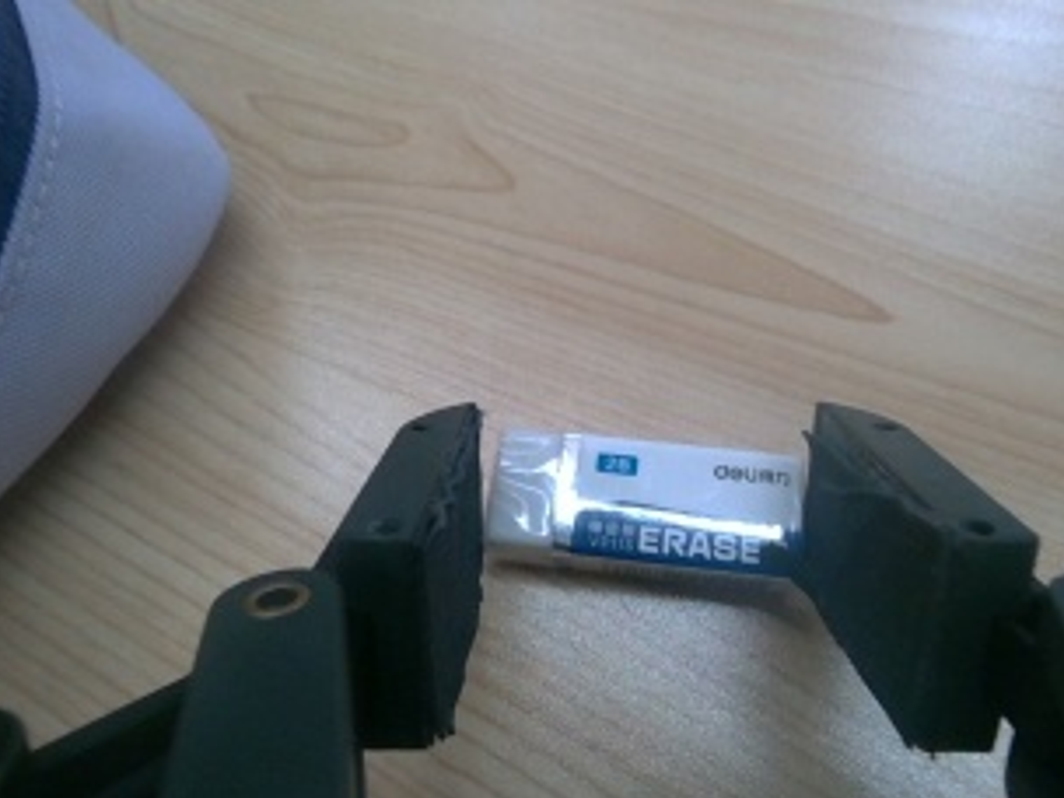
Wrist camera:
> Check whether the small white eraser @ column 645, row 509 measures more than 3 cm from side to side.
no
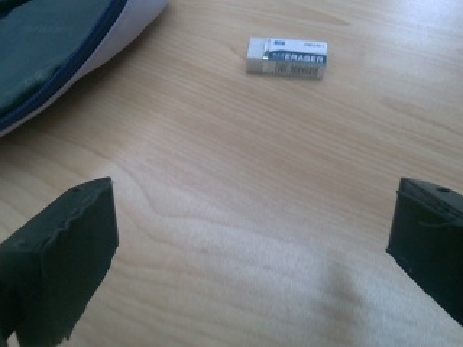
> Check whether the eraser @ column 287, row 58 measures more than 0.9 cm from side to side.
yes
